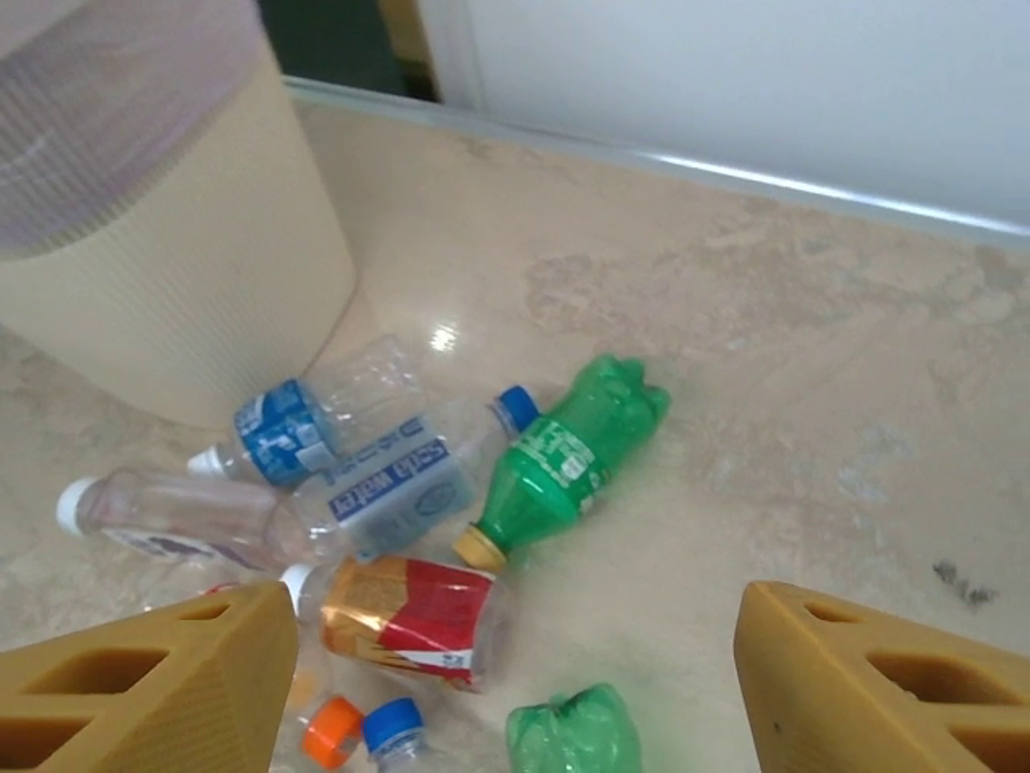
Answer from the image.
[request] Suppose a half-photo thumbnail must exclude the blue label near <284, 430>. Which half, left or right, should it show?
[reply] Right.
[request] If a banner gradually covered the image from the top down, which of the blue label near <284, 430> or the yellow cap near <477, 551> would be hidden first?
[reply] The blue label.
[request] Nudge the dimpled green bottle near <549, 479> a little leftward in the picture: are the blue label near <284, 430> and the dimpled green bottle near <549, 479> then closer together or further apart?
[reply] Closer together.
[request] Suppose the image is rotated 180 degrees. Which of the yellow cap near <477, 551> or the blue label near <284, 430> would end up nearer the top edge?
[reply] The yellow cap.
